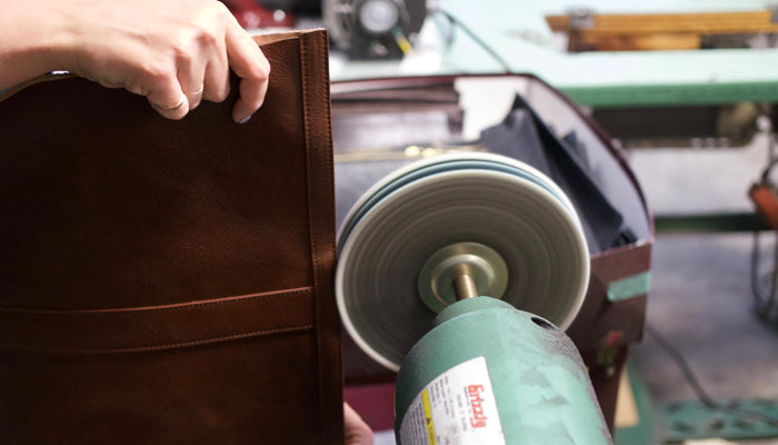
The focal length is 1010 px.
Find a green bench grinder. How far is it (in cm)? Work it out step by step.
Location: (471, 302)
Edges: (414, 164), (529, 442)
Size in pixels = sqrt((529 - 414)^2 + (442 - 164)^2) = 301 px
Actual size ≈ 23.8 cm
Distance from the camera = focal length * actual size / size in pixels = 1010 * 23.8 / 301 = 79.9 cm
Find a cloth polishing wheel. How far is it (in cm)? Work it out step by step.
Location: (456, 244)
Edges: (336, 277), (578, 219)
Size in pixels = sqrt((578 - 336)^2 + (277 - 219)^2) = 249 px
Actual size ≈ 20.4 cm
Distance from the camera = focal length * actual size / size in pixels = 1010 * 20.4 / 249 = 82.7 cm
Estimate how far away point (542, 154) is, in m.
1.062
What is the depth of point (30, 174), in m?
0.728
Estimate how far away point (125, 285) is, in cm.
77.6
